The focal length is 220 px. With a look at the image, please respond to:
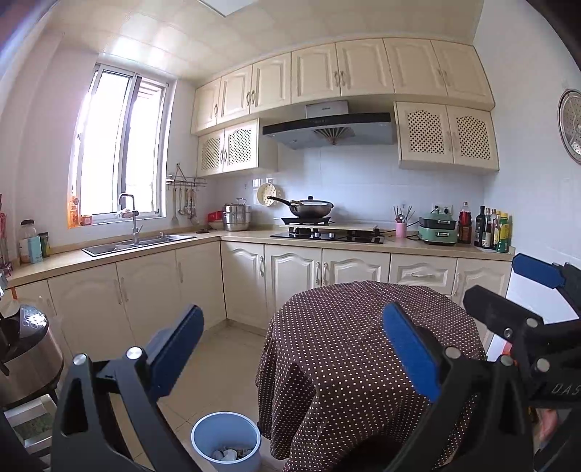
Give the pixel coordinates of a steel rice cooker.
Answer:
(25, 349)

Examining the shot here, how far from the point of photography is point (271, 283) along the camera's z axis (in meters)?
1.532

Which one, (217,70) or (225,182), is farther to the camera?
(225,182)

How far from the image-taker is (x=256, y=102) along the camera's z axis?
5.071 ft

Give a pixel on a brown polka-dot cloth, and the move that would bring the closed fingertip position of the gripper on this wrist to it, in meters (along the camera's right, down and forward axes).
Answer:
(349, 349), offset (0.119, 0.187, 0.292)

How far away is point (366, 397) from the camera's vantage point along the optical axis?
0.302 m

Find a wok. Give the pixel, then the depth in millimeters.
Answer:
(312,210), 1575 millimeters

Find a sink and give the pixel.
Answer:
[142, 243]

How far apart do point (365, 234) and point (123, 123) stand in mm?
2153

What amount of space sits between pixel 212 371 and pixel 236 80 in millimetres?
2334

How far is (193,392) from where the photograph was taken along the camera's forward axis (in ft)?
3.221

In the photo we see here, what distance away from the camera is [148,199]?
1722 mm

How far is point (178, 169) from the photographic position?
6.035 feet

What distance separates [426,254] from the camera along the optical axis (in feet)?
3.552

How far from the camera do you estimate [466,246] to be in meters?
1.127

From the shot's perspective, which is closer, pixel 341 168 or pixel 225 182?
pixel 341 168

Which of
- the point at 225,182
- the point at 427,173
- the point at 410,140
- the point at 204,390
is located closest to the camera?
the point at 204,390

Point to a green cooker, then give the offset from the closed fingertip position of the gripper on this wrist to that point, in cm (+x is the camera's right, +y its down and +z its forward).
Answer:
[438, 227], offset (86.7, -12.8, 100.0)

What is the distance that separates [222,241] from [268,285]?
0.494 metres

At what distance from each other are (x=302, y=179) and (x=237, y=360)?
1.560 meters

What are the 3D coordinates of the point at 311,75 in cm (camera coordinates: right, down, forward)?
(13.8, -124.6, 131.9)

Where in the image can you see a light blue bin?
(226, 439)

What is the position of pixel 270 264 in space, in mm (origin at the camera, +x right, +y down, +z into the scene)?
(-147, 147, 1512)
